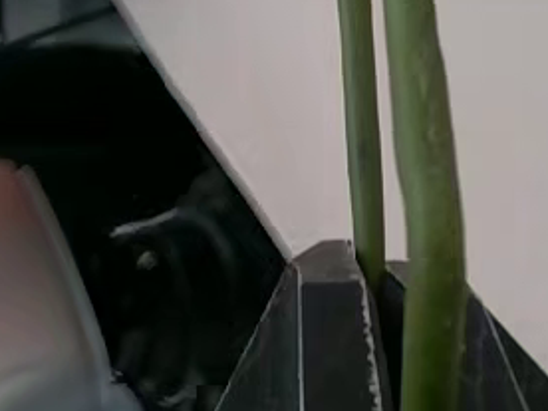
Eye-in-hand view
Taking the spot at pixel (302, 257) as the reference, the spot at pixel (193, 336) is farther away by 28.3 cm.
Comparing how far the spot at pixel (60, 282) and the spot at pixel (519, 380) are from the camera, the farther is the spot at pixel (60, 282).
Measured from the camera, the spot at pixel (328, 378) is 6.5 cm away.
